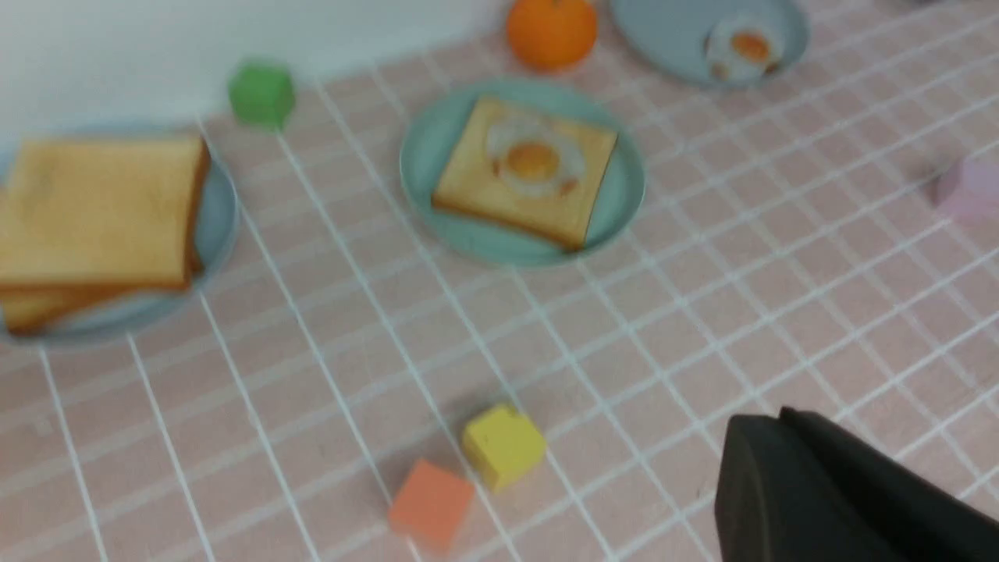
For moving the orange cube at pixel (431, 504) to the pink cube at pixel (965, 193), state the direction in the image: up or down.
Up
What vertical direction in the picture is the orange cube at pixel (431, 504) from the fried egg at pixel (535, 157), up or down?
Down
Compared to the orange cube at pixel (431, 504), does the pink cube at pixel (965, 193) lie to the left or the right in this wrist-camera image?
Right
